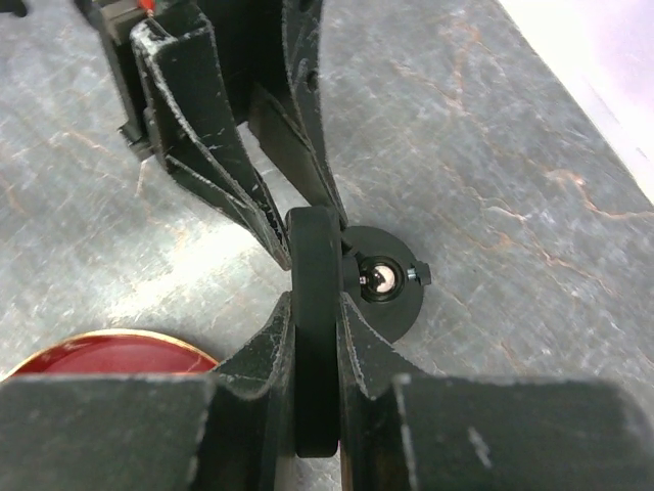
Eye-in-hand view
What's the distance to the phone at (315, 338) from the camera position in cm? Approx. 10.6 centimeters
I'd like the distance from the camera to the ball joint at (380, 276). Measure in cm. Approx. 34.4 centimeters
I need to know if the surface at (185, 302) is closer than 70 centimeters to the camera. Yep
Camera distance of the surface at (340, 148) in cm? Approx. 38.8 centimeters
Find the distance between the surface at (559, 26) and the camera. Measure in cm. Approx. 39.1 centimeters
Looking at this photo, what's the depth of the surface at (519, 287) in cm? Approx. 36.4 centimeters
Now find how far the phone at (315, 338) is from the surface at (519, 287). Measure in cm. Approx. 31.5 centimeters
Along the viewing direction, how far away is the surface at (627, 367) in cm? Approx. 35.1 centimeters
